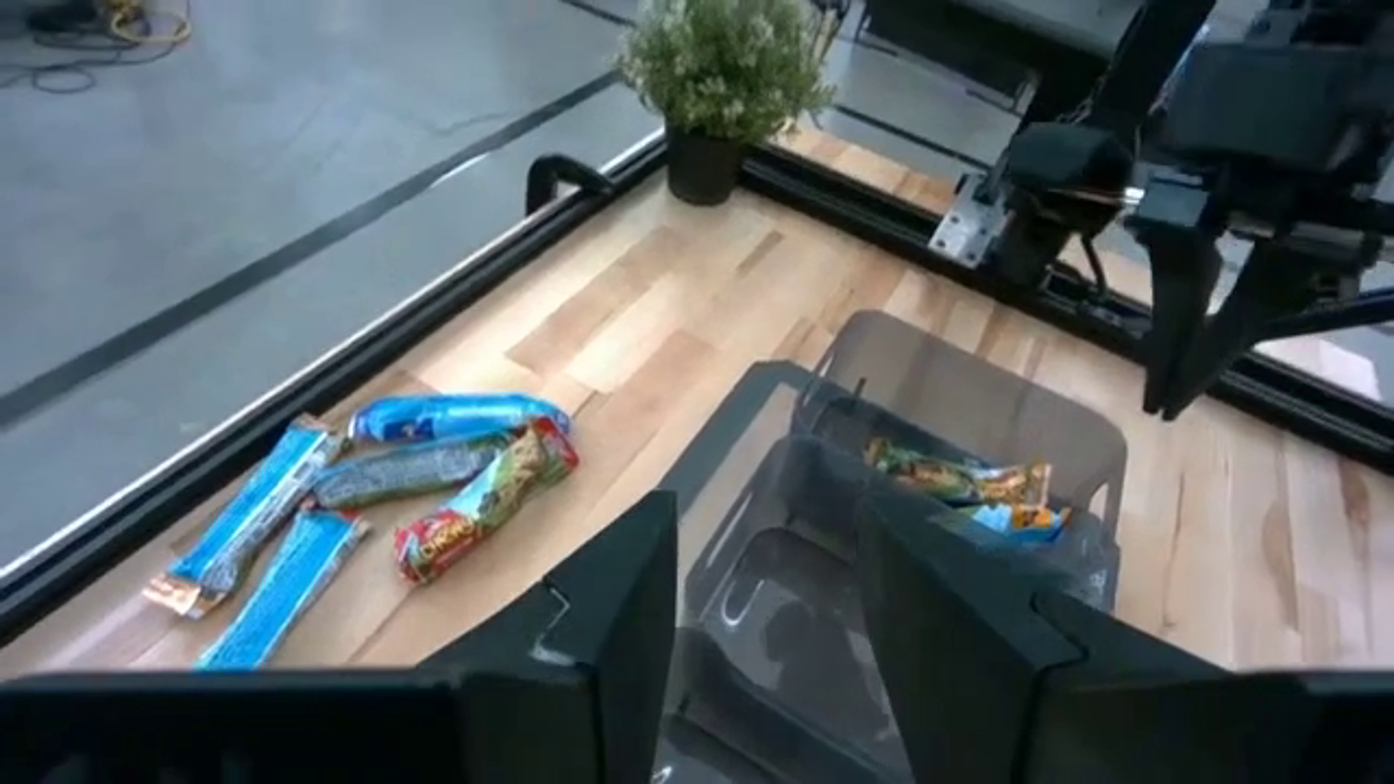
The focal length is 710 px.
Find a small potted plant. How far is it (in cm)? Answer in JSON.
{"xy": [719, 57], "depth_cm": 55.3}
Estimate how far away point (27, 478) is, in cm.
127.6
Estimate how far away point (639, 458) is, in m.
0.477
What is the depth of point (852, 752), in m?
0.363
